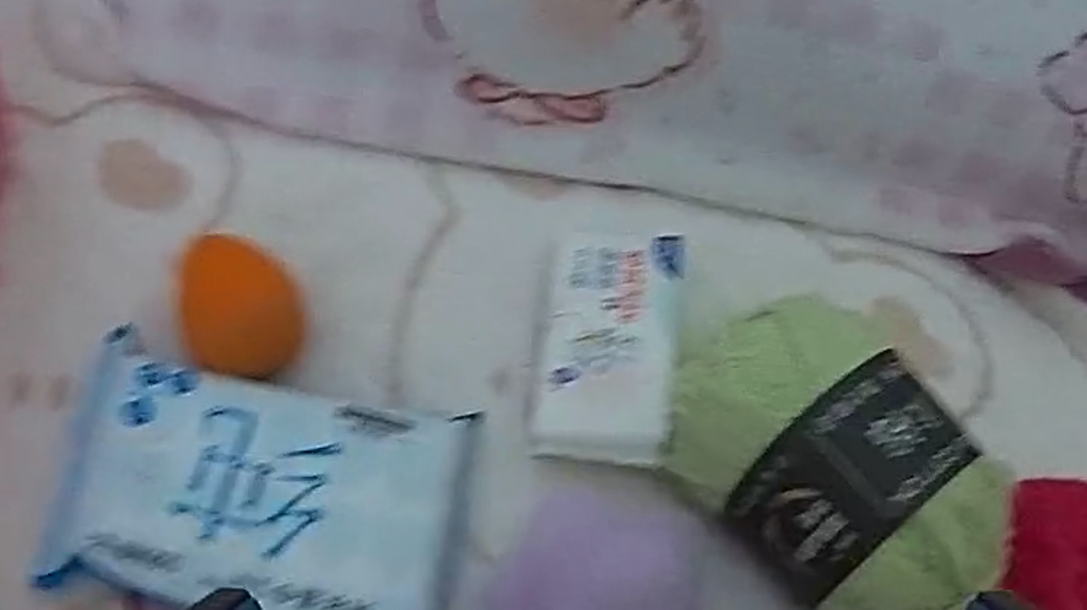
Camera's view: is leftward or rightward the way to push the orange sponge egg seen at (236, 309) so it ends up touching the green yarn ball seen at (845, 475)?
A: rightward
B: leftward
A
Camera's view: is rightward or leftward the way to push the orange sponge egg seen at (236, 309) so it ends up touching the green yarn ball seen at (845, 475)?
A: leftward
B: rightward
B
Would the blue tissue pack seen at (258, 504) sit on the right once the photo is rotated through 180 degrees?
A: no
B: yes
B
